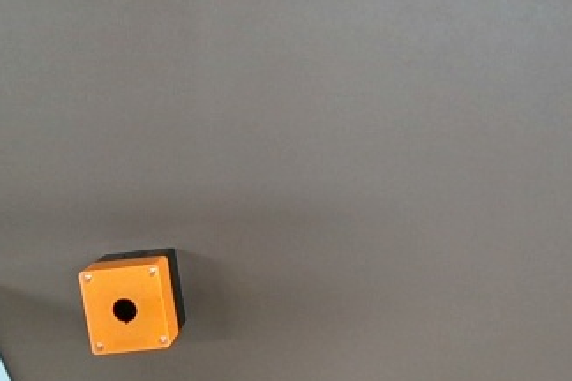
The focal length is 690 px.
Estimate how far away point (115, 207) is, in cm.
65.2
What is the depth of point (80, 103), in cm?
63.8
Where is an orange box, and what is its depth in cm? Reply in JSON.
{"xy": [131, 290], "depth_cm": 59.9}
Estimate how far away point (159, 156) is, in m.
0.644
